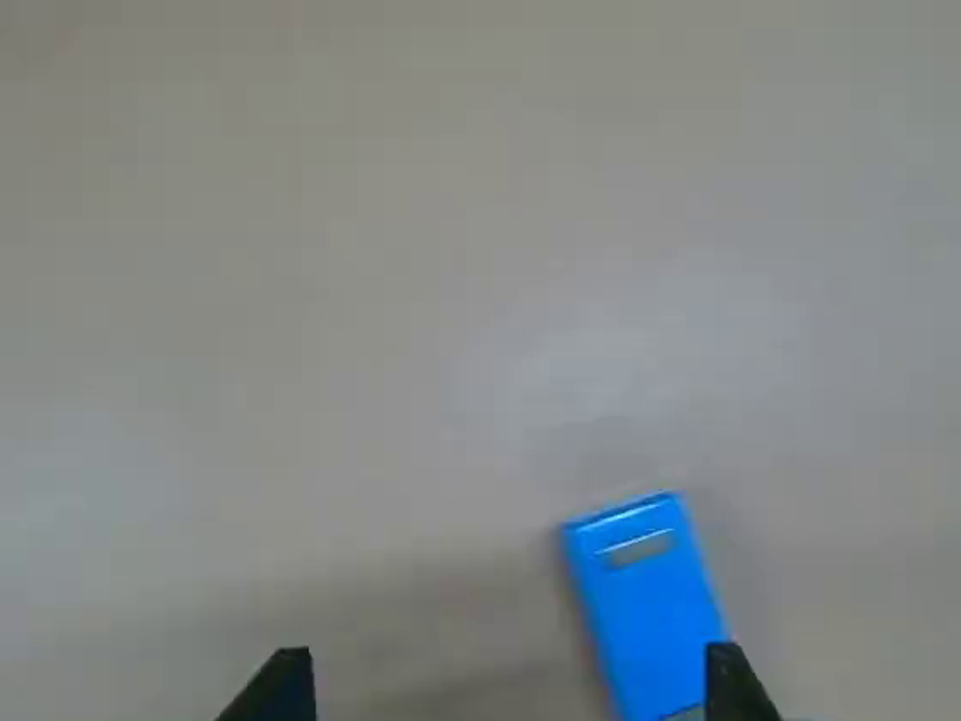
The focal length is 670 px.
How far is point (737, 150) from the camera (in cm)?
33.4
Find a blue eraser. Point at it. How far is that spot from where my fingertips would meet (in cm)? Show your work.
Where the fingertips would meet: at (515, 648), depth ≈ 15.6 cm
Blue eraser: at (635, 558), depth ≈ 28.6 cm
Forward = object depth - fingertip depth = 28.6 - 15.6 = 13.0 cm
Right of the fingertips ≈ 4.5 cm
Down from the fingertips ≈ 0.7 cm
Distance = √(forward² + right² + down²) = √(13.0² + 4.5² + 0.7²) = 13.8 cm
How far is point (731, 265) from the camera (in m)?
0.329
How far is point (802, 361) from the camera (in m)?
0.326
